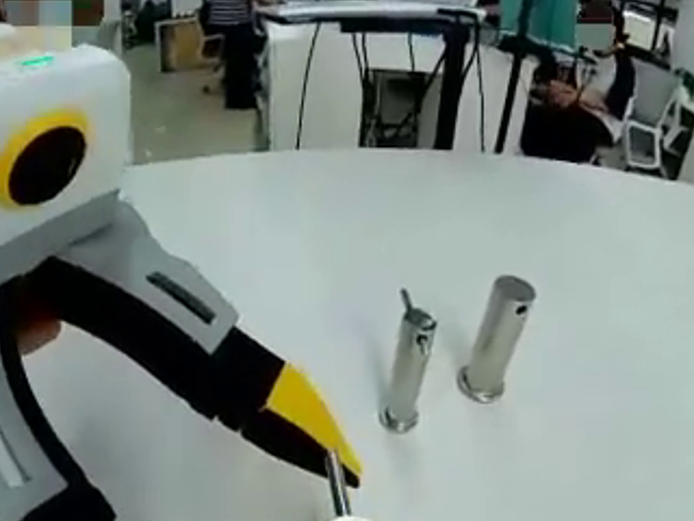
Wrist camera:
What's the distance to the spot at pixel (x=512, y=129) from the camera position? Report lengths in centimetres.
202.5 cm.
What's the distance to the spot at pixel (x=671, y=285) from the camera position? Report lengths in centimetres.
34.1 cm.
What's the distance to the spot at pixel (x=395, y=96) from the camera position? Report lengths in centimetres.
233.0 cm.
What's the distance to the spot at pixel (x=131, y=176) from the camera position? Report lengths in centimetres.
44.3 cm.
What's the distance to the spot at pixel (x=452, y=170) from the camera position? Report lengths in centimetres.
48.8 cm.
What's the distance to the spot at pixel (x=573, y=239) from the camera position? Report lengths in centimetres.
38.2 cm.
